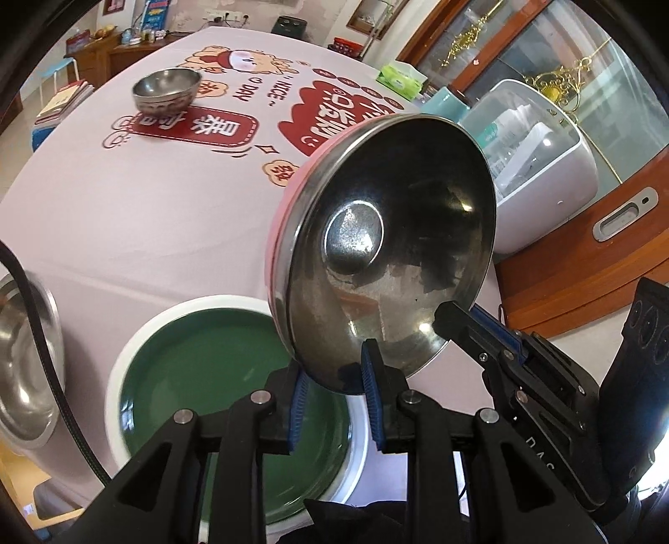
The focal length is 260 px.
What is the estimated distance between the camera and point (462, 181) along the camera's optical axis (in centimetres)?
11.7

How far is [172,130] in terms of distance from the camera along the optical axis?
0.260m

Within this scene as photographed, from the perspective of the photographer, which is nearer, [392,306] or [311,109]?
[392,306]

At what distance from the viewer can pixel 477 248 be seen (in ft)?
0.442

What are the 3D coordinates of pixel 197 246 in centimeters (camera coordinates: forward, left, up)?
(22.6, 13.3, 3.7)

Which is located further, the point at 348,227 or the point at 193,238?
the point at 193,238

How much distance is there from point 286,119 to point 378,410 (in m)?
0.425

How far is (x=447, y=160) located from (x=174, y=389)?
235 millimetres

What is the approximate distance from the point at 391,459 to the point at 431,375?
0.109 meters

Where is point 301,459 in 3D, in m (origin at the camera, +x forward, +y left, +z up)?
(0.173, 0.026, -0.143)

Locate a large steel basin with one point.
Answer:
(25, 355)

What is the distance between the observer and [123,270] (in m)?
0.184

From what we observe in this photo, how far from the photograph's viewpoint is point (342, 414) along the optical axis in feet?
0.608

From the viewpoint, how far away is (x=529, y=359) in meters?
0.120

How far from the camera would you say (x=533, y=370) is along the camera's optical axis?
0.113 metres

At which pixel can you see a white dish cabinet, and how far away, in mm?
(539,167), 243 mm

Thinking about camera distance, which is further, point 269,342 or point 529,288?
point 529,288

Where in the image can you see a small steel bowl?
(167, 90)

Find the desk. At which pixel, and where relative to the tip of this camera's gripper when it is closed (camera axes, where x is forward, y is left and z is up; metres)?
(125,218), offset (0.069, 0.219, 0.104)

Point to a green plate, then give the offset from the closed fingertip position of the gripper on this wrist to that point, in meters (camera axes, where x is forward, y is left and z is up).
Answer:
(200,376), offset (0.039, 0.101, -0.036)

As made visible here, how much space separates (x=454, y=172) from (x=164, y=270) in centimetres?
24.2

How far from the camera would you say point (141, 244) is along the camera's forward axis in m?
0.201
